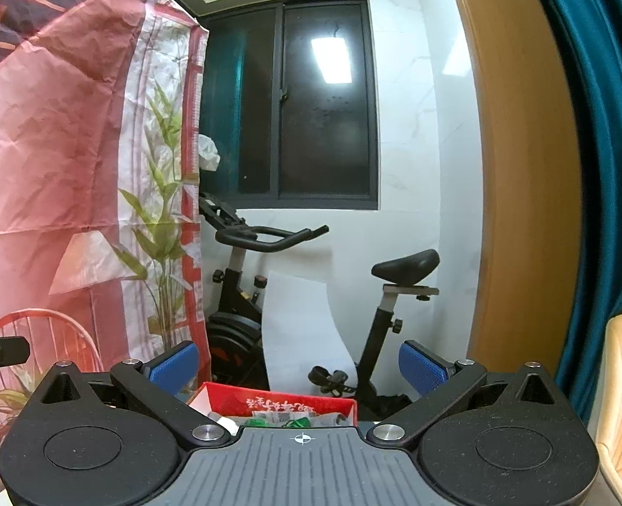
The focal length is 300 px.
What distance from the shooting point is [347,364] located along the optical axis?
1102 millimetres

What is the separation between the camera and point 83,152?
51.0cm

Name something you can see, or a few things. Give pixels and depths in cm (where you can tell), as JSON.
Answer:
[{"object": "exercise bike", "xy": [377, 339], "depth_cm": 106.7}, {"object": "teal curtain", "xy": [593, 188]}]

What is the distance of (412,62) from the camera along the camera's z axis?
47.22 inches

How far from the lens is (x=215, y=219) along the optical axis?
1036mm

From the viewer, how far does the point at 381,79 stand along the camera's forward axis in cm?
123.9

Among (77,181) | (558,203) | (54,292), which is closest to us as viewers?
(54,292)

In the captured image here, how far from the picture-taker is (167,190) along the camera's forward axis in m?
0.839

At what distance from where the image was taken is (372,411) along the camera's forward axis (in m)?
1.156

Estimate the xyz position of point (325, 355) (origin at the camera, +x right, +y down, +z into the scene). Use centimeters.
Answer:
(5.5, 38.6, 111.9)

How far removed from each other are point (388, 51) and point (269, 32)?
2.463 ft

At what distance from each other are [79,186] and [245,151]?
114.9cm

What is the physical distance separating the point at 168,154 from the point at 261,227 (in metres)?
0.545

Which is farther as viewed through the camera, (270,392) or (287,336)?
(287,336)

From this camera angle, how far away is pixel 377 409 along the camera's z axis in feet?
3.864

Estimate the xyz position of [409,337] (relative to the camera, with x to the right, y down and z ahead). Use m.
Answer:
(0.455, 0.383, 1.332)

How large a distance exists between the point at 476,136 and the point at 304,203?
889mm

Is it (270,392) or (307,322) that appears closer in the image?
(270,392)
